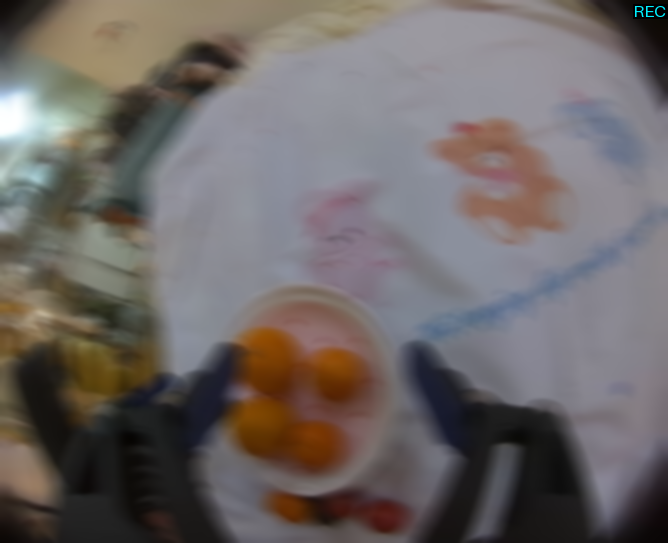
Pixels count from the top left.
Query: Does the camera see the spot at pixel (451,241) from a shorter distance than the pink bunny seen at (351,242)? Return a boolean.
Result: True
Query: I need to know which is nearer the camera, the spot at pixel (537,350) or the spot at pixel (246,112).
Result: The closer one is the spot at pixel (537,350).
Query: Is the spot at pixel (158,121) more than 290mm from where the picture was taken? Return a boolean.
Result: True
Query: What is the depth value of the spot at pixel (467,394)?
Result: Around 73mm.
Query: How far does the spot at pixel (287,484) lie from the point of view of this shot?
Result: Approximately 175mm.
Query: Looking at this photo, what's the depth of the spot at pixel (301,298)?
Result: Around 238mm.
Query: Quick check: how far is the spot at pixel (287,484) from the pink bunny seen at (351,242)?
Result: Close to 235mm.
